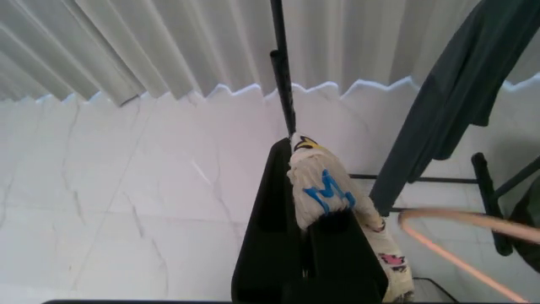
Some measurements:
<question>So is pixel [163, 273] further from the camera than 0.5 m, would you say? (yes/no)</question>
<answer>Yes</answer>
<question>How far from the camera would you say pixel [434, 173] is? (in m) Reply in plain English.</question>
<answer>The camera depth at pixel [434, 173] is 1.149 m.</answer>
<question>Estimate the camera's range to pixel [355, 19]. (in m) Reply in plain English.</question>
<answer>The camera depth at pixel [355, 19] is 1.114 m.</answer>
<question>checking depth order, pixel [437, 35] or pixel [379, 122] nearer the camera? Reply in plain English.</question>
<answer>Of pixel [437, 35] and pixel [379, 122], the one in front from the camera's view is pixel [437, 35].</answer>
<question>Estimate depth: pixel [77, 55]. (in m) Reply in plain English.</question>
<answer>Measured from the camera, pixel [77, 55] is 1.385 m away.</answer>
